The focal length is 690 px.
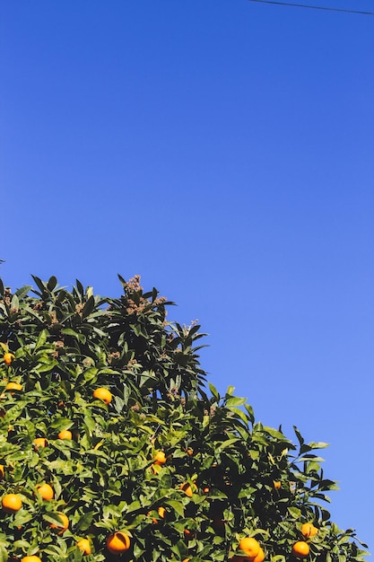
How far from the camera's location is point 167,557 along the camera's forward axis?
4.47m

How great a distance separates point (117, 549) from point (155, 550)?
11.2 inches

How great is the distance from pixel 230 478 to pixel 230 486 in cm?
5

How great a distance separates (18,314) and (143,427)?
151cm

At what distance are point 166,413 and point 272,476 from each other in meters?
0.91

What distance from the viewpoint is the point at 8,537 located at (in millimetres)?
4082

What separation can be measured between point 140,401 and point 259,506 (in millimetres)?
1299

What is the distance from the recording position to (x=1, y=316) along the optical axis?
5.72 meters

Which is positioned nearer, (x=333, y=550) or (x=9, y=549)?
(x=9, y=549)

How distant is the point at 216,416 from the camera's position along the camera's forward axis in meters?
5.10

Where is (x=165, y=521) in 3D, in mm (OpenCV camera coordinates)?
(-140, 1558, 4480)

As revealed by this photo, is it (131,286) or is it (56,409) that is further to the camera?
(131,286)

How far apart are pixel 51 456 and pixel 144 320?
2.06m

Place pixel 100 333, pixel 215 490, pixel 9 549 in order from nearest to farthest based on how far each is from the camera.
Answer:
pixel 9 549, pixel 215 490, pixel 100 333

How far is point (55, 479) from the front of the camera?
173 inches

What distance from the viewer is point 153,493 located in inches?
176

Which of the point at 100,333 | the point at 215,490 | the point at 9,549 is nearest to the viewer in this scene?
the point at 9,549

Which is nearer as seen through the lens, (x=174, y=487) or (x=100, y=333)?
(x=174, y=487)

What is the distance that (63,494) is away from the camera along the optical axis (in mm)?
4480

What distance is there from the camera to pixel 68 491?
4.45 metres

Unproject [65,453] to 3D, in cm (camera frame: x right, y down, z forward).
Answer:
(-80, 113, 452)

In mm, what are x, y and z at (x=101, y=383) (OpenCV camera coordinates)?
(-670, 807, 5426)

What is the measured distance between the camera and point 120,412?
536 cm
